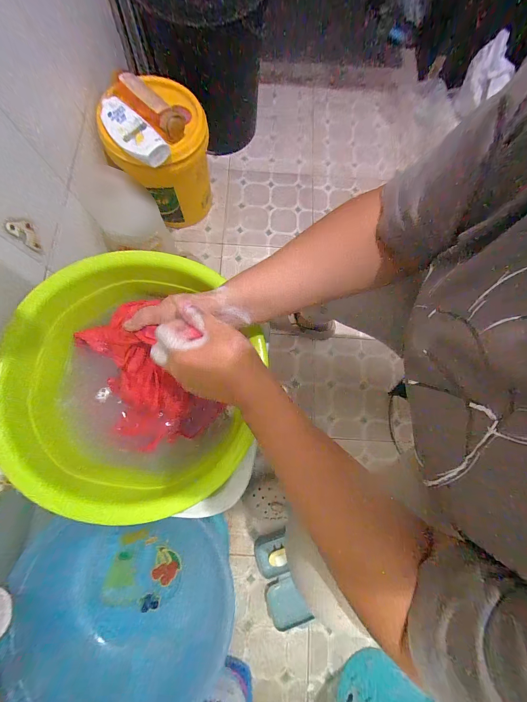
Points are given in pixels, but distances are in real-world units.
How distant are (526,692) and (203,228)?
3.309ft

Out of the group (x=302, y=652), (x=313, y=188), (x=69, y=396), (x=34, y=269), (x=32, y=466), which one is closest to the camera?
(x=32, y=466)

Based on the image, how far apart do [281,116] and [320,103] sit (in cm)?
15.8

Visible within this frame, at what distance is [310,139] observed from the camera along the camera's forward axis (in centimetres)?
100.4

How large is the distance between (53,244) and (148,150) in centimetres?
31.7

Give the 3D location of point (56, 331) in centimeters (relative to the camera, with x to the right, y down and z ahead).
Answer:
(-29.3, -2.8, 39.3)

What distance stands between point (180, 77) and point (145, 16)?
0.575 feet

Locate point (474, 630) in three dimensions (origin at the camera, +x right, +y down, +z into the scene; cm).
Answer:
(12.8, 17.0, 16.8)

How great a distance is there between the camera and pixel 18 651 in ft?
1.308

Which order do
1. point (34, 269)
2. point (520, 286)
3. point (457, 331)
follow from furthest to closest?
point (34, 269)
point (457, 331)
point (520, 286)

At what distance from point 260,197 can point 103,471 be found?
3.051 ft

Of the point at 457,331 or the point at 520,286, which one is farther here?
the point at 457,331

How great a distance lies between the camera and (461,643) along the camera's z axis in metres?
0.170

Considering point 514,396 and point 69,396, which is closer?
point 514,396

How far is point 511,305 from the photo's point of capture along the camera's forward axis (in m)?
0.205

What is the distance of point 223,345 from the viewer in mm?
259

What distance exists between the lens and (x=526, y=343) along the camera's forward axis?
0.654 ft

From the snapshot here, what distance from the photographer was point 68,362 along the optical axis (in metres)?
0.411

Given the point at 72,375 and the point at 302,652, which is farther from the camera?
the point at 302,652

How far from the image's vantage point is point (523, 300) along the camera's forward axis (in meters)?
0.197

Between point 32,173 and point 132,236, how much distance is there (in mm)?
223

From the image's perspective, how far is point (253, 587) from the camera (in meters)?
0.686

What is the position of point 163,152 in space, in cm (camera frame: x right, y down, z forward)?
(-22.2, -44.1, 61.7)
